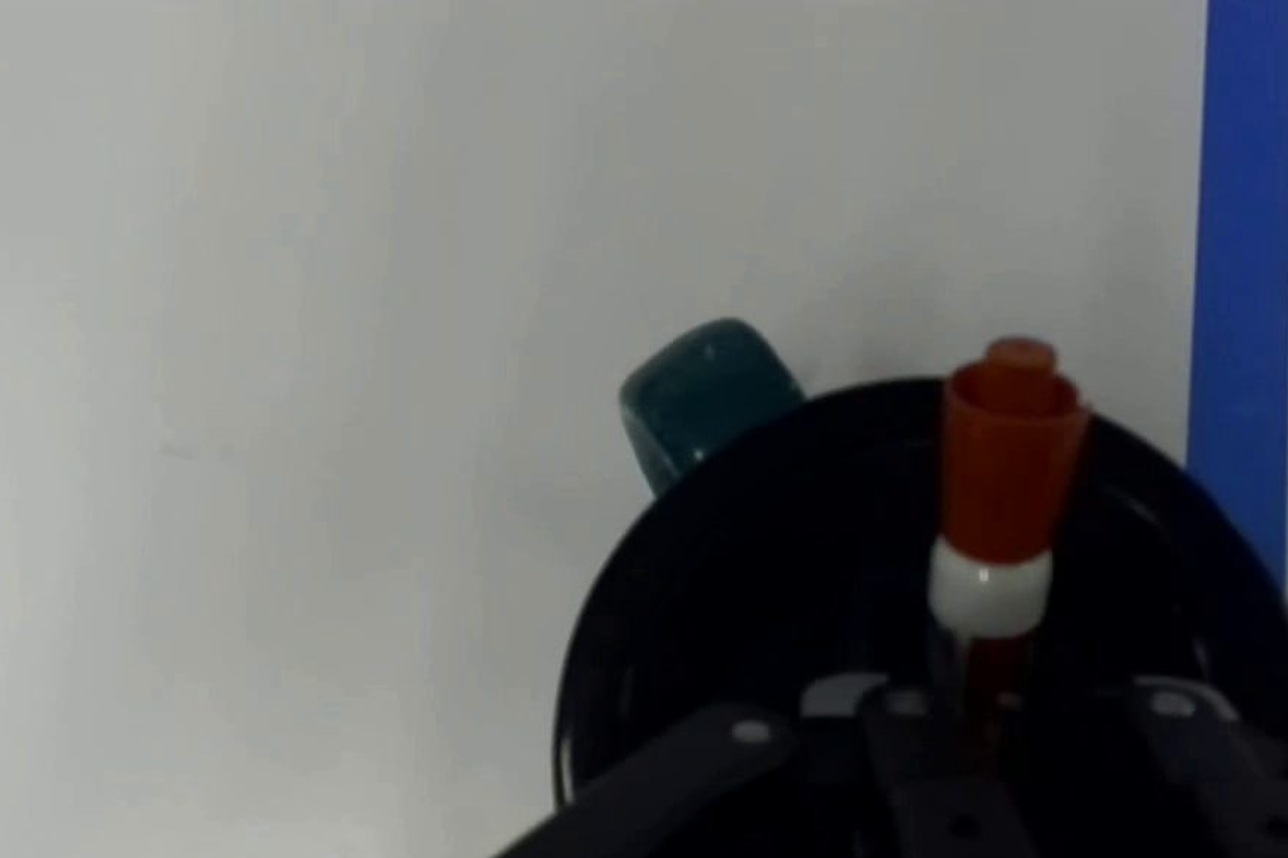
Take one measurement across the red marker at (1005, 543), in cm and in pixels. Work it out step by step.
Actual span: about 4.9 cm
Endpoints: (994, 704), (1020, 339)
Span in the image = sqrt((1020 - 994)^2 + (704 - 339)^2) = 366 px
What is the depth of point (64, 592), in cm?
24.4
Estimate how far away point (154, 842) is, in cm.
23.0
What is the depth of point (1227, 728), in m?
0.125
